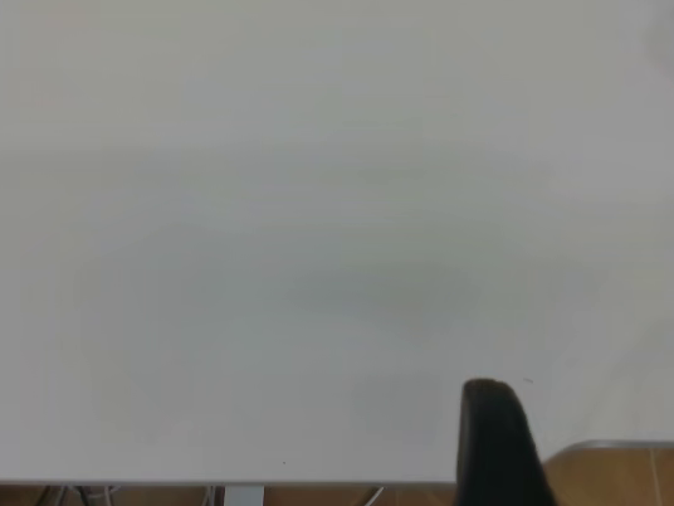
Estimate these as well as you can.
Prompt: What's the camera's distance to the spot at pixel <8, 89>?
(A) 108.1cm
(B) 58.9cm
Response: (B)

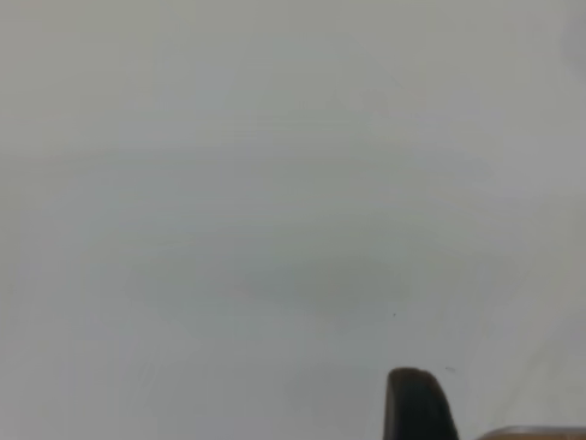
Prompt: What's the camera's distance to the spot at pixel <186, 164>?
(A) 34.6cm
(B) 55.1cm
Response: (B)

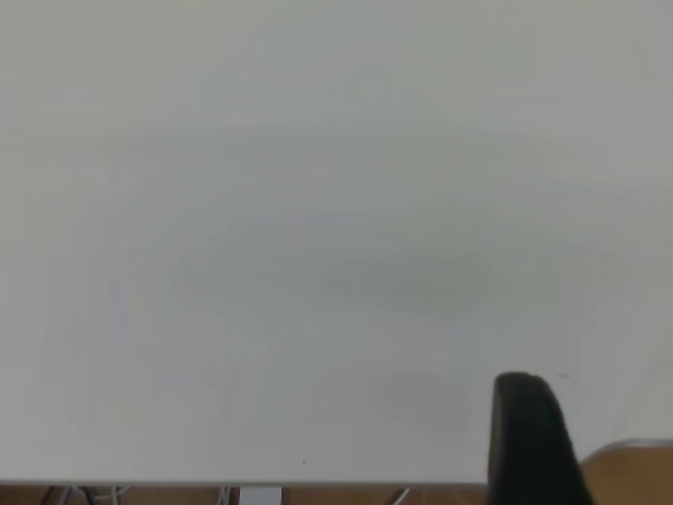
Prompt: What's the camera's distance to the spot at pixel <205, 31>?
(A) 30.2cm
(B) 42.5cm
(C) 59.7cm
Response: (C)

